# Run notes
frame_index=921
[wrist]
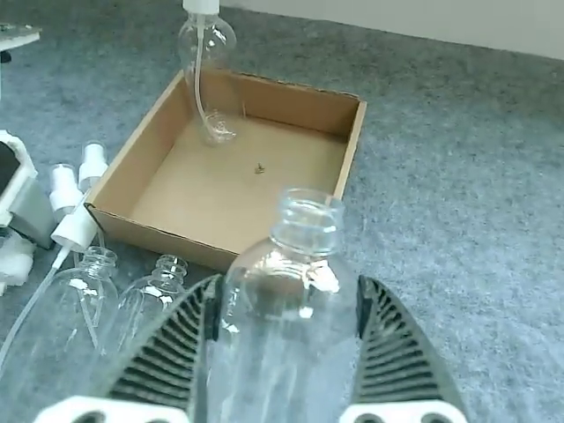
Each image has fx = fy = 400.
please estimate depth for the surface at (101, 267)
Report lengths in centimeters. 24 centimeters.
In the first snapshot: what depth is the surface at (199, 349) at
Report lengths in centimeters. 10 centimeters.
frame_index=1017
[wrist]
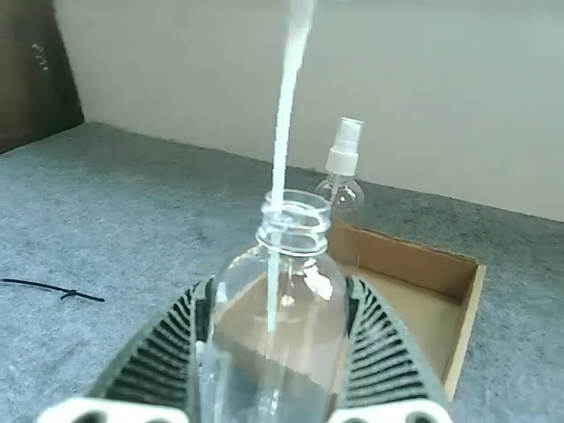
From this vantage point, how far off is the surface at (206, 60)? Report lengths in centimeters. 54 centimeters.
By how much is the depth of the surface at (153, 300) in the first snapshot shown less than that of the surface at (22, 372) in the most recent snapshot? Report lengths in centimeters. 5 centimeters.
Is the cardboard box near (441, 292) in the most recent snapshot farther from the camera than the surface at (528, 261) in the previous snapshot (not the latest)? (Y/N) Y.
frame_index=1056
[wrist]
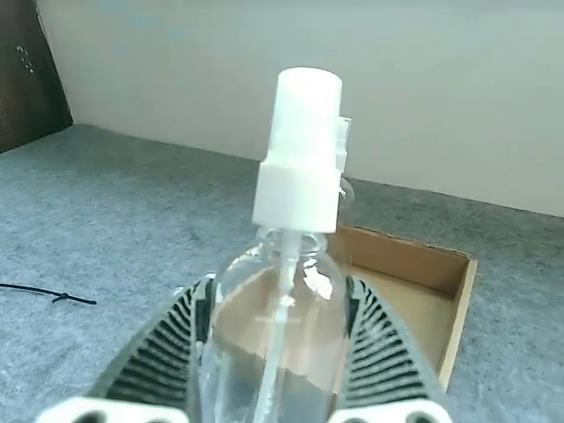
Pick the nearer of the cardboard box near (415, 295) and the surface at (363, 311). The surface at (363, 311).
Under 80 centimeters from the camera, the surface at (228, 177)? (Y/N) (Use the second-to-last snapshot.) Y.
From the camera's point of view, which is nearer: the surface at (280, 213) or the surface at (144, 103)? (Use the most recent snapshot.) The surface at (280, 213).
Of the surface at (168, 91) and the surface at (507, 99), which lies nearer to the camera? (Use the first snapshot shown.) The surface at (168, 91).
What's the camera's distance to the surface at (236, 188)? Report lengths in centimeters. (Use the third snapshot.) 50 centimeters.
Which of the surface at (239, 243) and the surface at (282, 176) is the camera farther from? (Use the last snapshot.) The surface at (239, 243).
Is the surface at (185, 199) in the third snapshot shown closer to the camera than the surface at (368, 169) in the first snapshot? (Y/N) N.
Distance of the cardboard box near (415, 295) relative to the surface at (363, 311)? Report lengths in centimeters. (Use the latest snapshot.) 24 centimeters.
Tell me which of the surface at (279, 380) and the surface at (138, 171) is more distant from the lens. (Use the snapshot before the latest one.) The surface at (138, 171).
